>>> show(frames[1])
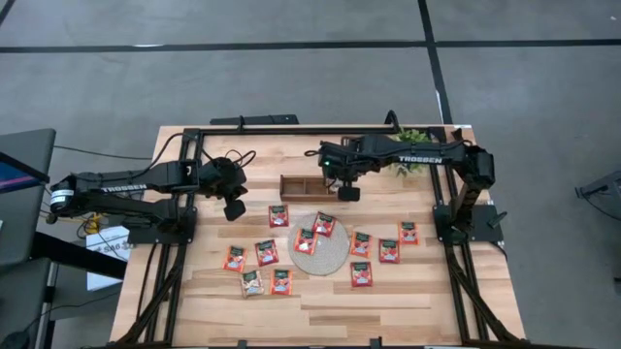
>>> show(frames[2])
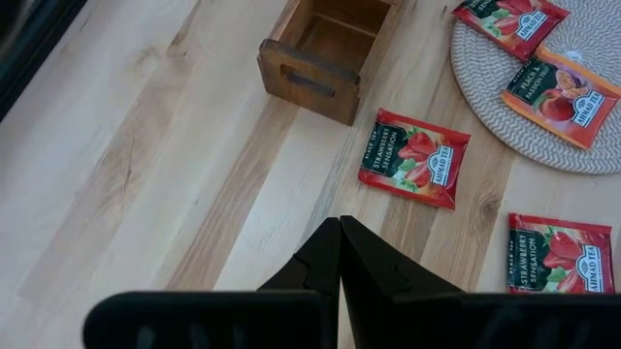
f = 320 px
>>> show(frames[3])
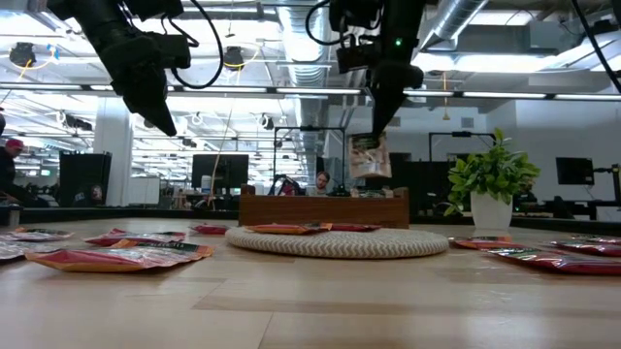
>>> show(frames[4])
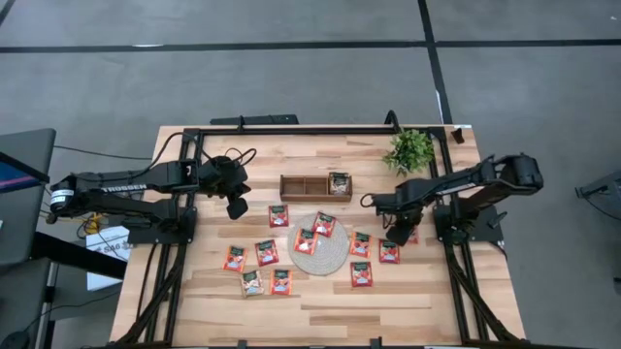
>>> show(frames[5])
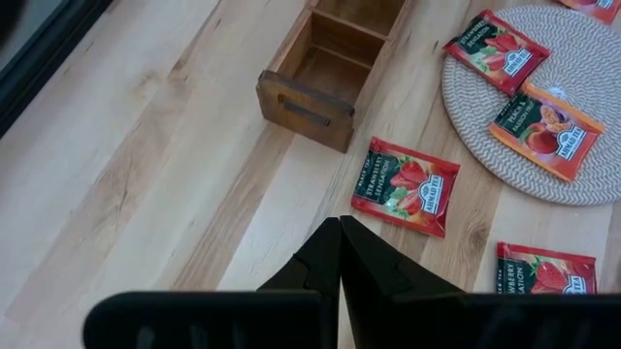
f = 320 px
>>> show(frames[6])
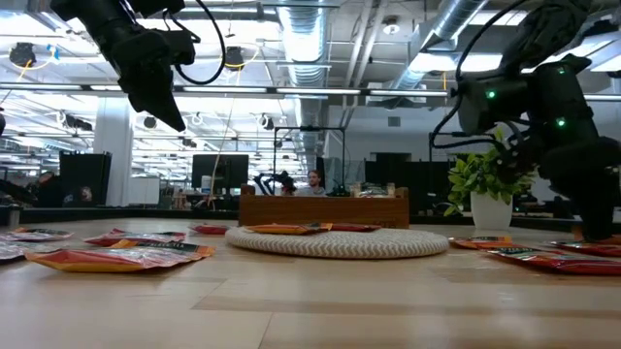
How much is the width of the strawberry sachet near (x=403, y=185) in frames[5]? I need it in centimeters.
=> 7.3
